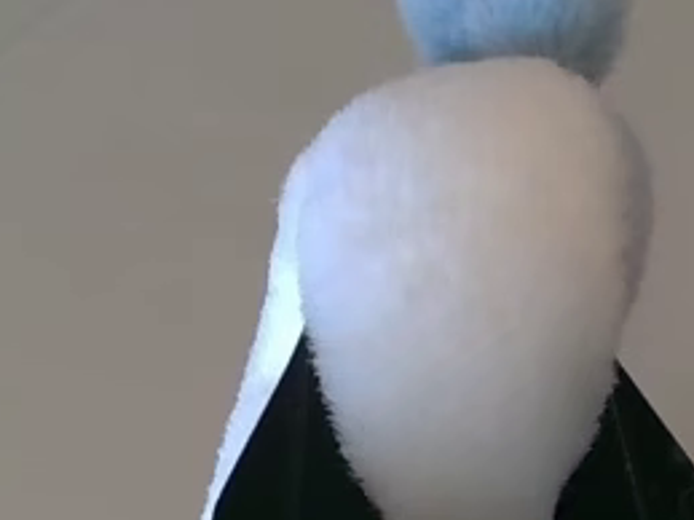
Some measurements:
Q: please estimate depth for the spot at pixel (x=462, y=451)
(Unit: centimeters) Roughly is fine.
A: Its depth is about 9 cm.
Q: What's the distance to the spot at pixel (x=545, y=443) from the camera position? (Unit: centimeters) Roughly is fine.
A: The spot at pixel (x=545, y=443) sits about 9 cm away.
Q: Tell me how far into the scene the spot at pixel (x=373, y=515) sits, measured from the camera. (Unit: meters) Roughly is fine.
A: I'd say 0.09 m.
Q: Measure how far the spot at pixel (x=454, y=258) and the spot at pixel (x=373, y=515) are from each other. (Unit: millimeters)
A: I'd say 23 mm.
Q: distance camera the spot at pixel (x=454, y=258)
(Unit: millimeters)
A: Looks like 94 mm.
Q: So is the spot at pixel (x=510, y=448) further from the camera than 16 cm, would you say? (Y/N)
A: N
